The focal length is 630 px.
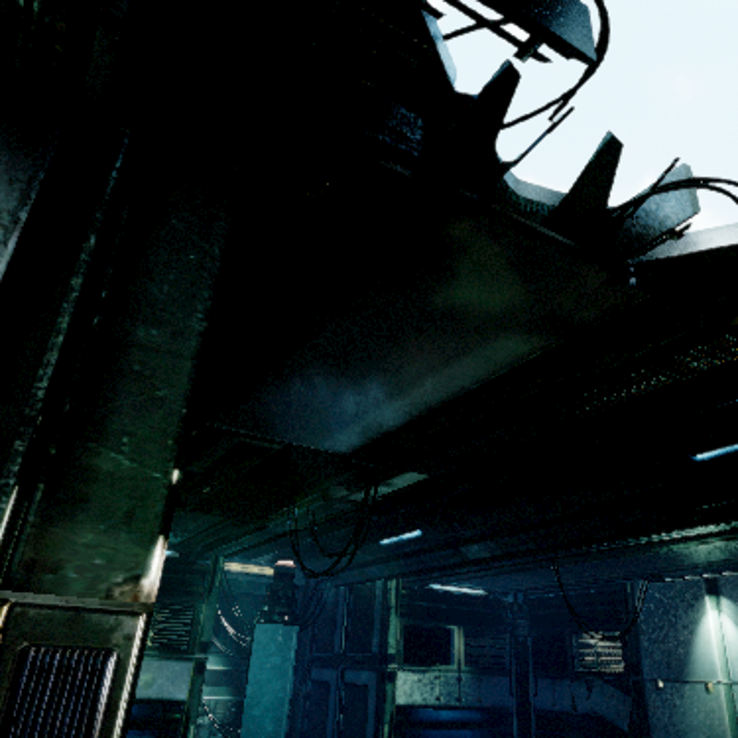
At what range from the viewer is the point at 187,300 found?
1683 millimetres

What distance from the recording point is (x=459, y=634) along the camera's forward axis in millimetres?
13927

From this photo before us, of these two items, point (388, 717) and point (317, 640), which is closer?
point (388, 717)

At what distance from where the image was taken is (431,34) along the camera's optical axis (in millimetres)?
2195

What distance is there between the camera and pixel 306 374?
14.5ft

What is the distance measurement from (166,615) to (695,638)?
919cm

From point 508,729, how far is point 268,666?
5.41 meters

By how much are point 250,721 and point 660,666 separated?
26.4ft

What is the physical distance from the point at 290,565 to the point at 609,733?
23.1ft

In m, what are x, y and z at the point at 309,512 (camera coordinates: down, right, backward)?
(1.74, -0.69, -7.88)

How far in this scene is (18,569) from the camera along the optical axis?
131 centimetres

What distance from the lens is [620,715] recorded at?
1170cm

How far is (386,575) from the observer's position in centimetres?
1362

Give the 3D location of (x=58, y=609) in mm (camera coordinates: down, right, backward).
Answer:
(474, -611, -1323)

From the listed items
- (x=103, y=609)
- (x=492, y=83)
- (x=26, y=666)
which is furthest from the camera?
(x=492, y=83)

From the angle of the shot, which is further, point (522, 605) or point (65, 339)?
point (522, 605)

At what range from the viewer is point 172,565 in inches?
462

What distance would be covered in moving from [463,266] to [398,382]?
149 centimetres

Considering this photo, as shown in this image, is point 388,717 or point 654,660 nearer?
point 654,660

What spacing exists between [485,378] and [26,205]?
10.5 ft

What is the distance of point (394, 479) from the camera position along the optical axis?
6.63 meters

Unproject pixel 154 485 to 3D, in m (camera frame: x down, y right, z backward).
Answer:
(0.26, -0.48, -1.49)

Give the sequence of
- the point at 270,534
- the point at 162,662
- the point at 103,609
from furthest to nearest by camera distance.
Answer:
the point at 162,662
the point at 270,534
the point at 103,609
